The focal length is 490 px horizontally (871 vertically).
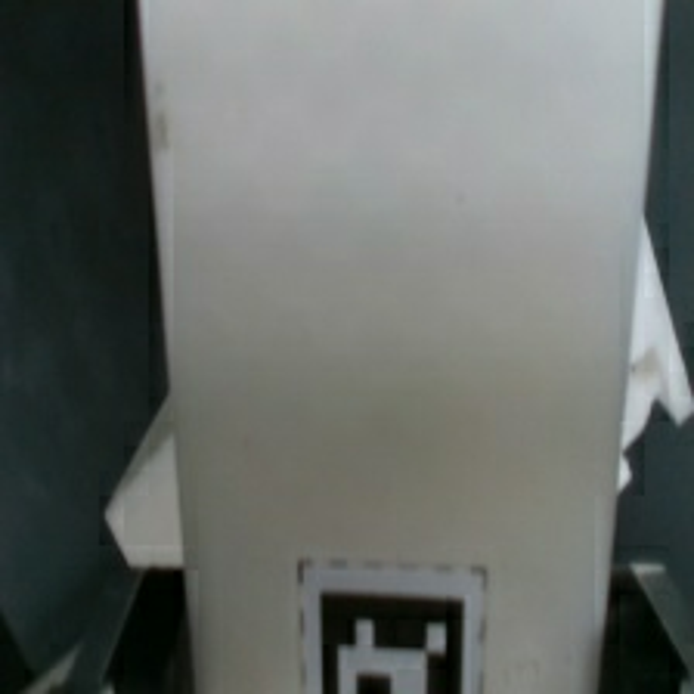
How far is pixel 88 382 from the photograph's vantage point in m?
0.256

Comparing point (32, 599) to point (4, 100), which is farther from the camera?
point (32, 599)

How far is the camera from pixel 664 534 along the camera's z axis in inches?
10.11

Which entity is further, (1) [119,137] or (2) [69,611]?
(2) [69,611]

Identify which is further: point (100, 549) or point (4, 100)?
point (100, 549)

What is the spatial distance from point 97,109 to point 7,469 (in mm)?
127

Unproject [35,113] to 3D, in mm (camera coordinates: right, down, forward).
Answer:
(-150, -61, 232)

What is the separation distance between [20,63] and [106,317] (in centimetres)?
7.6

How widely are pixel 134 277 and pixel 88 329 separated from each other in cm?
3.1

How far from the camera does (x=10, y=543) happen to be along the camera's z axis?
0.276 meters

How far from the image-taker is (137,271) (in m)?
0.243

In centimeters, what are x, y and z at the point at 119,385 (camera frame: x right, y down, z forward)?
(-12.1, 1.3, 25.5)

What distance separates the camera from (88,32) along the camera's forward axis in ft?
0.736

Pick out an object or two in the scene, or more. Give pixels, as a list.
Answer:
- white panel (388,311)

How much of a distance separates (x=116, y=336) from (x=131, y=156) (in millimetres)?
53

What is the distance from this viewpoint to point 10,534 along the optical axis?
0.274 m

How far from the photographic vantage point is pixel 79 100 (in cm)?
23.0

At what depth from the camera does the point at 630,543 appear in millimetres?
259
